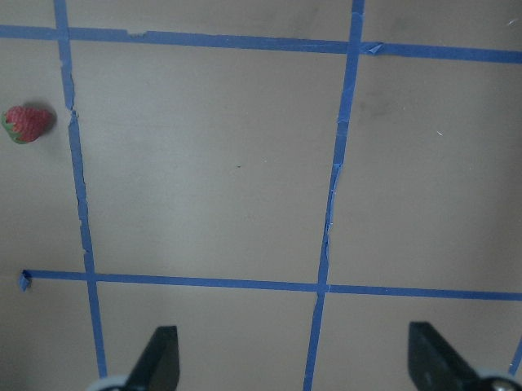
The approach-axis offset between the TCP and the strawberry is 17.0 centimetres.
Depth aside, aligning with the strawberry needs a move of 21.6 centimetres to the left and 10.2 centimetres up.
